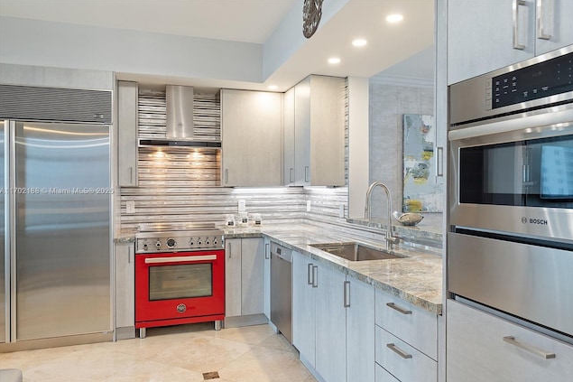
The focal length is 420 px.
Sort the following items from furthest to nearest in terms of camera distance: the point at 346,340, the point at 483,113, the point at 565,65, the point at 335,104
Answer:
1. the point at 335,104
2. the point at 346,340
3. the point at 483,113
4. the point at 565,65

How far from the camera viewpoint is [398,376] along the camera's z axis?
5.96 feet

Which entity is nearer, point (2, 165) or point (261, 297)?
point (2, 165)

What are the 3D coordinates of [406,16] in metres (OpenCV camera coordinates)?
(0.70, -1.01, 2.45)

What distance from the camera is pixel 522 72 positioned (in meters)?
1.21

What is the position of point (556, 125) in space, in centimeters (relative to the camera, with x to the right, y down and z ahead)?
(71, -17, 110)

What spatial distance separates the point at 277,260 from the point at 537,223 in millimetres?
2571

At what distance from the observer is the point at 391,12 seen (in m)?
2.39

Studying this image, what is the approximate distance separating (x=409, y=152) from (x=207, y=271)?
278cm

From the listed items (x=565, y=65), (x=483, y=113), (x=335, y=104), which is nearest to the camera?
(x=565, y=65)

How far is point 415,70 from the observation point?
473cm

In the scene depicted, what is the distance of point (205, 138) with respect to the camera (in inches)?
170

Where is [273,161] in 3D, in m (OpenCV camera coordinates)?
(-0.13, -0.31, 4.34)

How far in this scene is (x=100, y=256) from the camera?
355 centimetres

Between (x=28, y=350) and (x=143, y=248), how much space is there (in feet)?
3.90

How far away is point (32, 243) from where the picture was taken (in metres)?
3.39

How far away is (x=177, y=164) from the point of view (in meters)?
4.37

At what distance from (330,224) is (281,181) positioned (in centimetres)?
70

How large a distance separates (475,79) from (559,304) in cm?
73

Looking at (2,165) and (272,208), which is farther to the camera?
(272,208)

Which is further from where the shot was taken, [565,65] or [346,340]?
[346,340]

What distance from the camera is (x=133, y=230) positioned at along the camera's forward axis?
4.17 m

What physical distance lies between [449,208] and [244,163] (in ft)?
9.64
